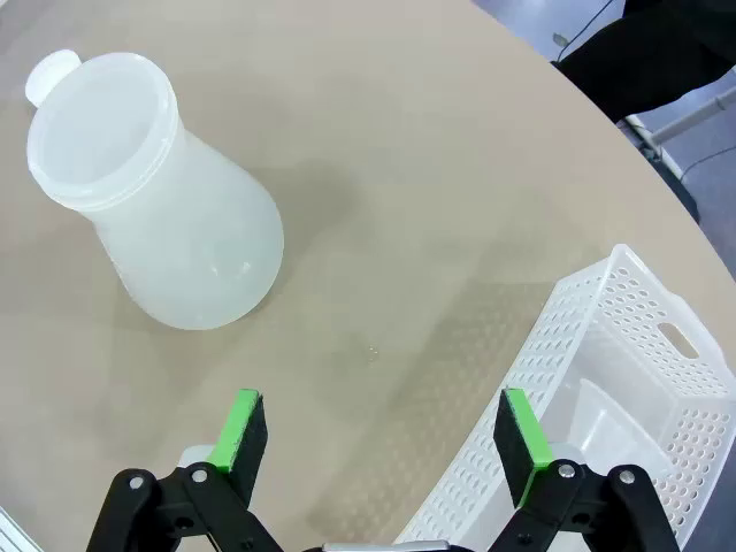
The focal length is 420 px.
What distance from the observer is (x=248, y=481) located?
10.5cm

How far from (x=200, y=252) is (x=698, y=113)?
5.847 feet

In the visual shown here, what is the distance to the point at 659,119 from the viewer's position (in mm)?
1500

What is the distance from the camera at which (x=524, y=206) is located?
0.297 m

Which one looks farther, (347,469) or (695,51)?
(695,51)

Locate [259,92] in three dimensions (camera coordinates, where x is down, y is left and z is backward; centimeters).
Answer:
(-13.6, 8.0, -27.2)

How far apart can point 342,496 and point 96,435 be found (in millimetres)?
171

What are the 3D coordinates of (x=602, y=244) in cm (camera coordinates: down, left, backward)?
(-3.0, -19.3, -30.8)

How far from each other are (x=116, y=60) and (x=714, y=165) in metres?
2.559

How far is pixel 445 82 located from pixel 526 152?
0.278ft

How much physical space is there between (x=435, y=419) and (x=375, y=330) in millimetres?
72

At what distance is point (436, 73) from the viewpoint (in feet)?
0.985

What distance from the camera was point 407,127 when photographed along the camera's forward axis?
28.8 centimetres

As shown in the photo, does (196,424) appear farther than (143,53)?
No

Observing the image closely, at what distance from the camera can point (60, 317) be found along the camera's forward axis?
227 millimetres

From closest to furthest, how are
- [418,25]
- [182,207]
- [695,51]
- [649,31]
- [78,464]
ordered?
[182,207] → [78,464] → [418,25] → [695,51] → [649,31]

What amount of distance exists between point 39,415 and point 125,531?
23.2cm

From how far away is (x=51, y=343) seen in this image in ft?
0.732

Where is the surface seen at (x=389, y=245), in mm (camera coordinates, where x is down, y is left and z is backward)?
(-23, -13, -274)

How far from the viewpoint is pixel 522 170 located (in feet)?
0.989

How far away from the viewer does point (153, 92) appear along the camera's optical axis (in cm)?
9.4

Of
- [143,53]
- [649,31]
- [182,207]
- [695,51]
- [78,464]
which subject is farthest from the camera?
[649,31]

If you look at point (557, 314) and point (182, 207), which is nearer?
point (182, 207)
